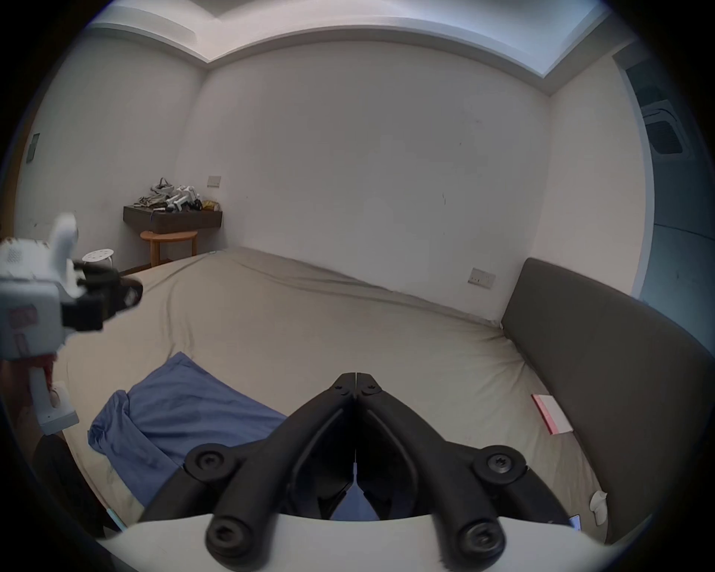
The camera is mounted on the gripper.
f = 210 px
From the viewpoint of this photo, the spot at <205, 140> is 1.29 m away.
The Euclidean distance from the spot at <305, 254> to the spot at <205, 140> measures 1.53 m.
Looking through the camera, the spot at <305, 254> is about 1.40 m away.
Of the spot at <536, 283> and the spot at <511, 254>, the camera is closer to the spot at <536, 283>.
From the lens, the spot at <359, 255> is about 1.33 m away.
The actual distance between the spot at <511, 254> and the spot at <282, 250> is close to 1.56 m.
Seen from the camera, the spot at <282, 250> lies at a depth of 1.43 m.
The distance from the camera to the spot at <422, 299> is 1.30 m.
